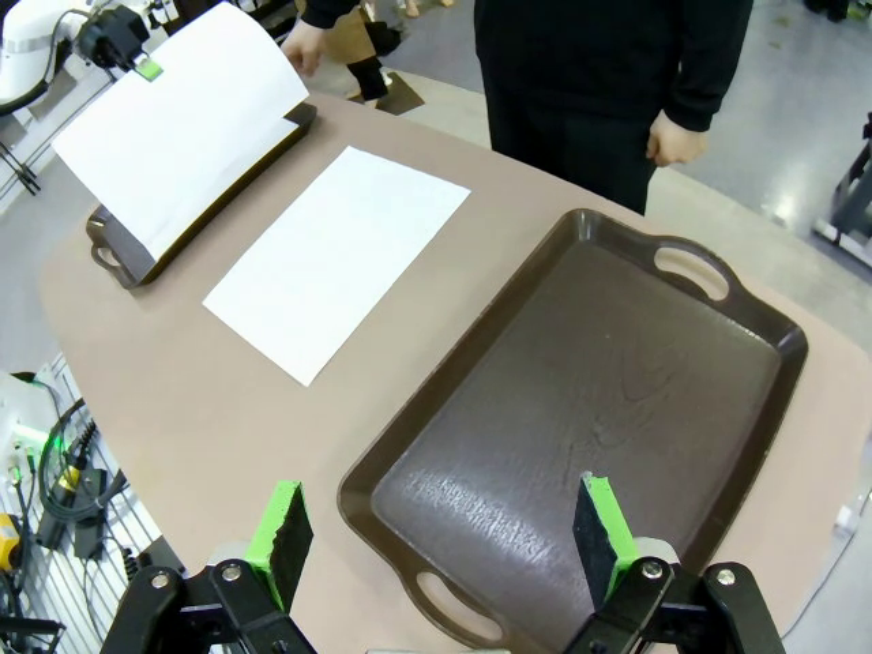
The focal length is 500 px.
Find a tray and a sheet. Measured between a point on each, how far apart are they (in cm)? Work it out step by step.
Tray: pixel (604, 367), depth ≈ 42.5 cm
Sheet: pixel (322, 266), depth ≈ 60.2 cm
Gap in the image plane ≈ 31.1 cm
Depth gap = 60.2 − 42.5 = 17.7 cm
Distance = √(gap in the image plane² + depth gap²) = √(31.1² + 17.7²) = 35.8 cm
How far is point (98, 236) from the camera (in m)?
0.699
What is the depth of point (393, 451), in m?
0.455
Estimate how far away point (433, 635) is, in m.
0.370
